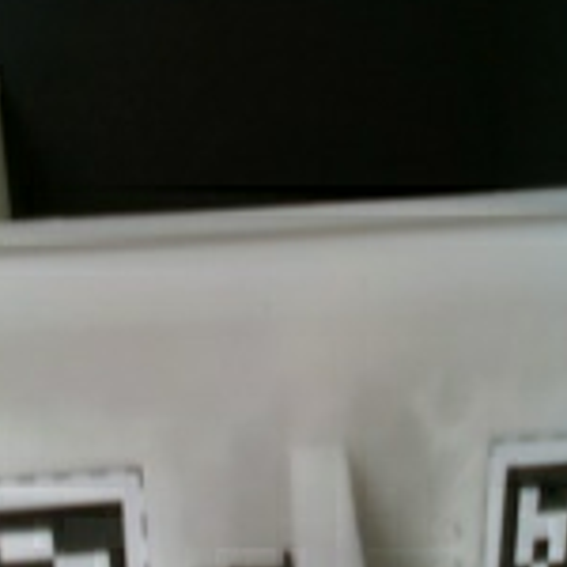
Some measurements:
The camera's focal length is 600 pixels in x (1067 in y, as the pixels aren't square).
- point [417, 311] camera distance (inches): 4
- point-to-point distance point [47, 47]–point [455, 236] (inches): 3
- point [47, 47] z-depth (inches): 5
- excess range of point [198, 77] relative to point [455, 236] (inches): 1
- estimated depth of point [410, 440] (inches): 4
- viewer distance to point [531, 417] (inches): 4
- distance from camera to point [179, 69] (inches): 5
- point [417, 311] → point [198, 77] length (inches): 2
